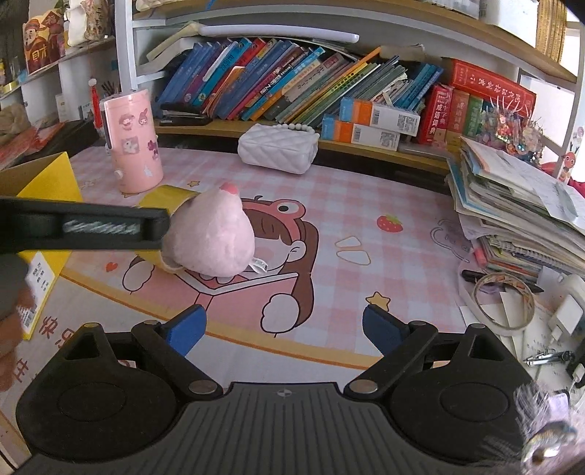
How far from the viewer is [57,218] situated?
85 millimetres

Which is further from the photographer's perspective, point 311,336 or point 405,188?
point 405,188

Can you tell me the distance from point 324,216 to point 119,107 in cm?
33.4

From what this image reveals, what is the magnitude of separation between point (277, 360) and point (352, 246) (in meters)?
0.166

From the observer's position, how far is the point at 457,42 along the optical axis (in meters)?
0.404

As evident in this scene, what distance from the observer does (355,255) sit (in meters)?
0.303

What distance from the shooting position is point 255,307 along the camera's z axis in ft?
0.810

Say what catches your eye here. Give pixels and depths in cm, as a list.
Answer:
- toy [212,234]: 22.6 cm

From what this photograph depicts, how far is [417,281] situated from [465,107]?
43.5 centimetres

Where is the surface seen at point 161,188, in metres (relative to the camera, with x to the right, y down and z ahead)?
(-0.121, -0.054, 0.250)

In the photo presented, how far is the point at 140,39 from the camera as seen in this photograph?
438 millimetres

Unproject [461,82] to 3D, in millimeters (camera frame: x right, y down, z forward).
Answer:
(350, -317, 382)

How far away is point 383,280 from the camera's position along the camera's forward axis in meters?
0.275

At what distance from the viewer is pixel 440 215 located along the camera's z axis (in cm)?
37.5

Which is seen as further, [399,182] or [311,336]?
[399,182]

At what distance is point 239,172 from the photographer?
1.467 ft

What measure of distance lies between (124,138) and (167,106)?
0.913ft

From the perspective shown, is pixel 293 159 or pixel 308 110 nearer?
pixel 293 159
